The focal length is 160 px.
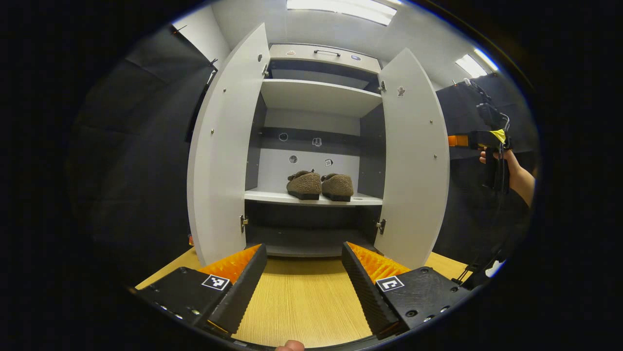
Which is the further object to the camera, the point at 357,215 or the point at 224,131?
the point at 357,215

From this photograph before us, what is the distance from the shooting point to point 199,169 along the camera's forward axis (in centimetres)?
18.5

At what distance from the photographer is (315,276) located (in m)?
0.430

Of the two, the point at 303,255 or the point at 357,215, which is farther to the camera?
the point at 357,215

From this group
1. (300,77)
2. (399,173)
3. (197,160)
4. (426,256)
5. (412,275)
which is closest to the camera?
(412,275)

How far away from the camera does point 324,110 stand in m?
0.699

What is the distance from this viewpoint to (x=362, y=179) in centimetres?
70.7

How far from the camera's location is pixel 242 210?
414 millimetres

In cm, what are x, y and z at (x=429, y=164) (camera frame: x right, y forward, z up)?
(26.6, 27.1, 3.6)

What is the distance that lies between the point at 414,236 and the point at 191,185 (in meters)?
0.459

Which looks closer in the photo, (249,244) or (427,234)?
(427,234)

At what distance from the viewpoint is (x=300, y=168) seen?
0.744 metres

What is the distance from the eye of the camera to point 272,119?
0.700m

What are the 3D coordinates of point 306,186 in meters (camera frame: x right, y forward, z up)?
(-0.009, 0.423, -0.025)

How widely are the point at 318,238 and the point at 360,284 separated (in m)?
0.491

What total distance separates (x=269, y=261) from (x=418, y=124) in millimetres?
691

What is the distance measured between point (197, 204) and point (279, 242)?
1.199 ft

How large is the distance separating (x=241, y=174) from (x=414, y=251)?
0.505 meters

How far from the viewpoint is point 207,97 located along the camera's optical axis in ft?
0.559

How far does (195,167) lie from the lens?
17.4cm

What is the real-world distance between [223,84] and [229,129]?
11.1cm

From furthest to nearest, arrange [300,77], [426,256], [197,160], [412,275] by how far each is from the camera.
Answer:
[300,77] > [426,256] > [197,160] > [412,275]

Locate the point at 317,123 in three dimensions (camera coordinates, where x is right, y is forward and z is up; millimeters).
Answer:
(37, 728, 311)
